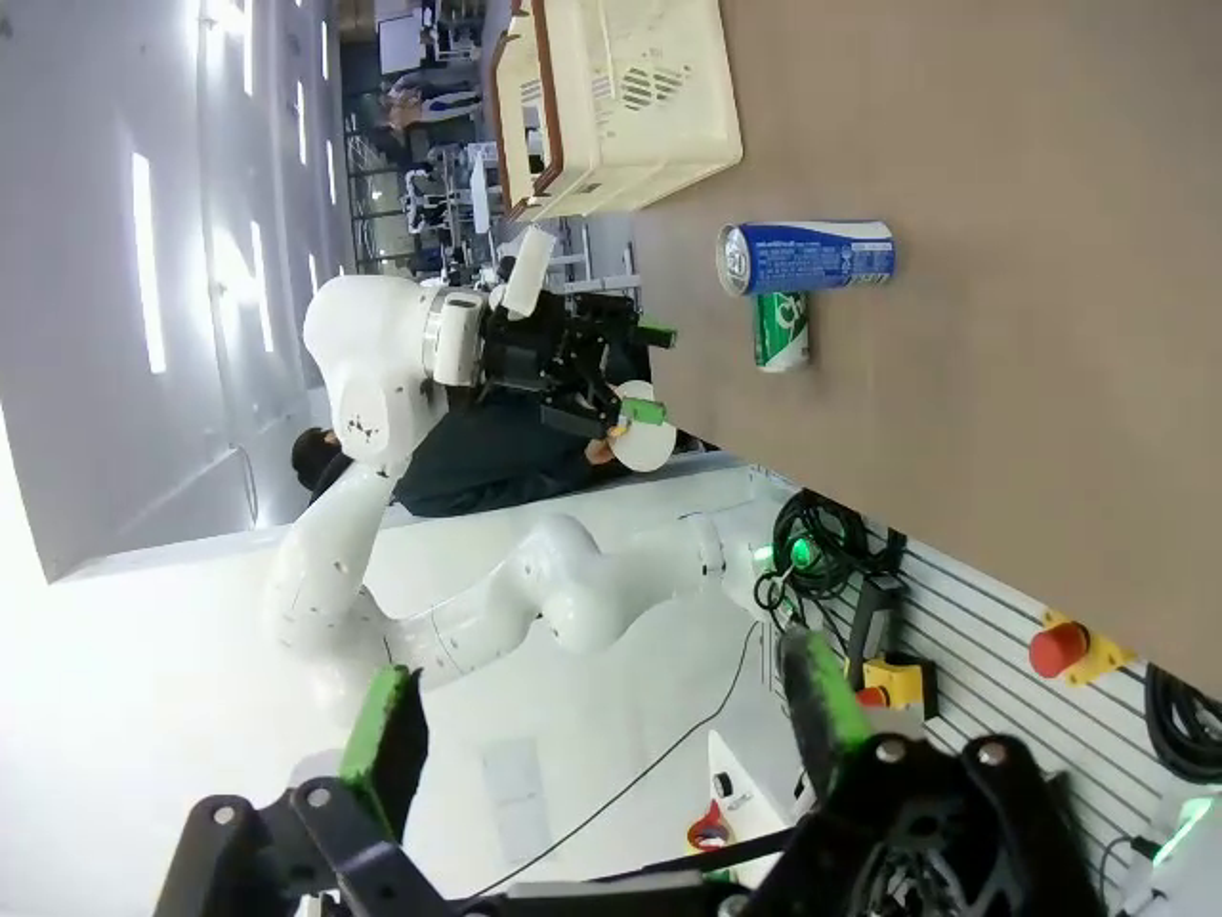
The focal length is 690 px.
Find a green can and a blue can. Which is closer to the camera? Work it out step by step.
Green can: at (783, 323), depth ≈ 61.2 cm
Blue can: at (829, 253), depth ≈ 46.3 cm
Depths: 46.3 < 61.2
Answer: blue can
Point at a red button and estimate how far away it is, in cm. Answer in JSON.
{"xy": [1062, 644], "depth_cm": 42.2}
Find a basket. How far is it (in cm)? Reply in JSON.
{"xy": [621, 85], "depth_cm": 61.2}
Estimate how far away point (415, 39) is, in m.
5.443
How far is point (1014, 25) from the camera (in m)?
0.303
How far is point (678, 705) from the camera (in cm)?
195.2
